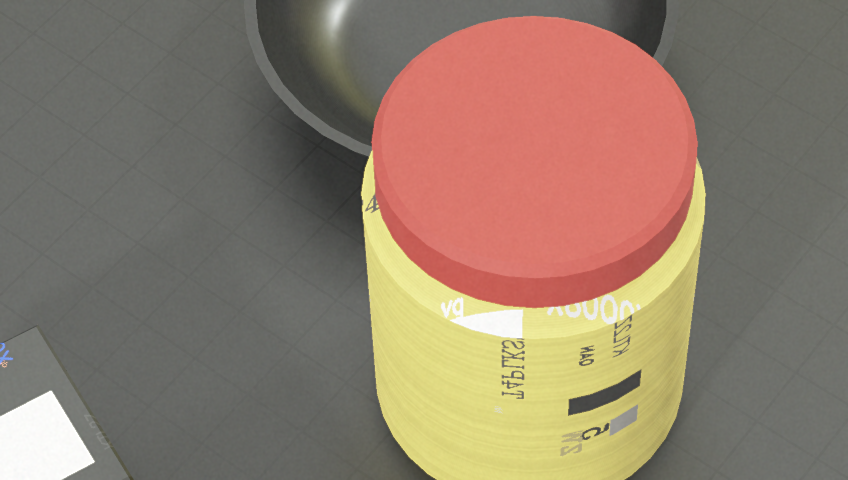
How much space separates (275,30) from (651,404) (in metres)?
0.15

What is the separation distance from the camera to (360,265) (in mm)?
596

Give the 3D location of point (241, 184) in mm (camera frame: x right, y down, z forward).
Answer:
(-46, -14, 611)

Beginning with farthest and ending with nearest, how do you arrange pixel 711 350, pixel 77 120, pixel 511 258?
1. pixel 77 120
2. pixel 711 350
3. pixel 511 258

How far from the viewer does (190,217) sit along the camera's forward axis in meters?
0.61

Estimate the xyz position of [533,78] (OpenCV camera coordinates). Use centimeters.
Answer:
(2.3, -3.3, 50.3)

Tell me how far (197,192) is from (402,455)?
0.09 m

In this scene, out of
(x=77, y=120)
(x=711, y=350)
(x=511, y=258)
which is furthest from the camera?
(x=77, y=120)

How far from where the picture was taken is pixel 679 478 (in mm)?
561

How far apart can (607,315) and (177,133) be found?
16.8 cm

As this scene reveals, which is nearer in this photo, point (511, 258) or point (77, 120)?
point (511, 258)

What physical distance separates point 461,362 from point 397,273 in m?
0.02

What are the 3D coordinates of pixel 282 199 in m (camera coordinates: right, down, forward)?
(-0.035, -0.010, 0.608)

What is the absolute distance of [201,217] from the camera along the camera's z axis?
605mm

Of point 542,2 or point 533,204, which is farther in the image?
point 542,2

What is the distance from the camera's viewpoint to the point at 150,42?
63.7 cm

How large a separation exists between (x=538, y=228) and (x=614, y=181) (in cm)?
1.9

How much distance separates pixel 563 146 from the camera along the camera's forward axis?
1.618 feet

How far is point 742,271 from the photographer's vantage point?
59.3cm

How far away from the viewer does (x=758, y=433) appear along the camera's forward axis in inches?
22.33

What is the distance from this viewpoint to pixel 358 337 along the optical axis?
1.918 feet
